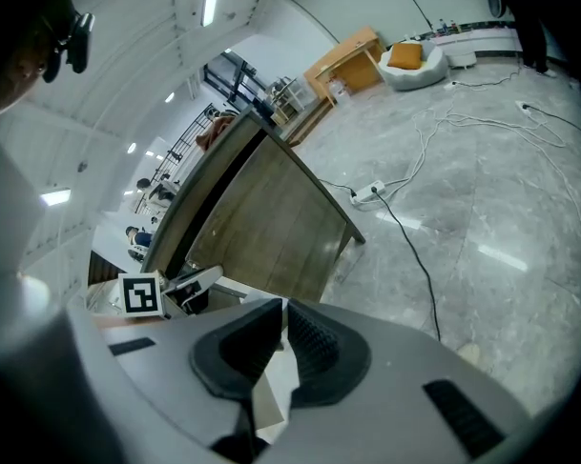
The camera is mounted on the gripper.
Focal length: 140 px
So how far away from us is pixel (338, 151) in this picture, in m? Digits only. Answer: 1.379
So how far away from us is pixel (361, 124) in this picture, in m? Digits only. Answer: 1.330
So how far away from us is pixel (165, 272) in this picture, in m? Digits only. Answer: 0.325
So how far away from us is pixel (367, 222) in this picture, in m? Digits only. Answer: 0.760
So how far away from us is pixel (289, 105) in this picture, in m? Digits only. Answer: 3.506
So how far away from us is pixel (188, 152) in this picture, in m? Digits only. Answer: 5.099
